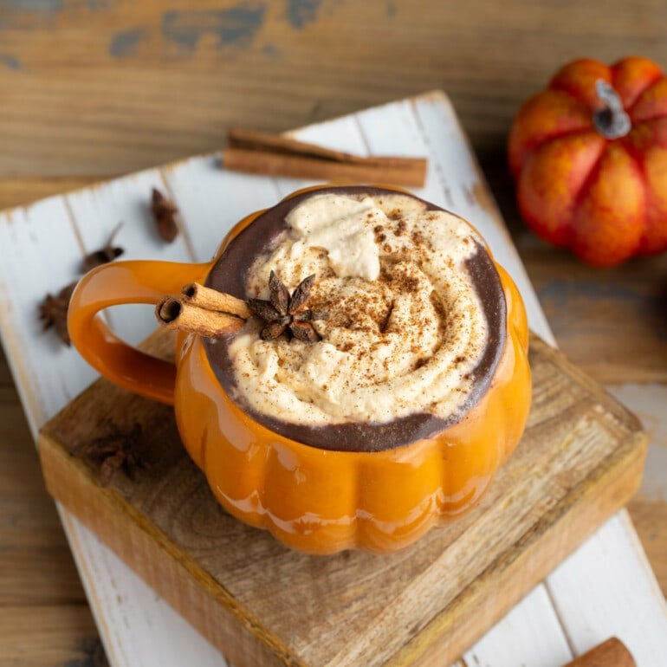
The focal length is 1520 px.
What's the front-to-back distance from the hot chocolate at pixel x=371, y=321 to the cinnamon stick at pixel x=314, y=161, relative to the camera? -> Around 15.8 cm.
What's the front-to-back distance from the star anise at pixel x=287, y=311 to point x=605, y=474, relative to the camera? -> Around 8.0 cm.
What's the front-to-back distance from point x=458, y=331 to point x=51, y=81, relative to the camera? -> Around 21.6 cm.
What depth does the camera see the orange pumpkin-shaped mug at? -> Around 44.3 cm.
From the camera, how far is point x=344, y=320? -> Around 45.5 cm.
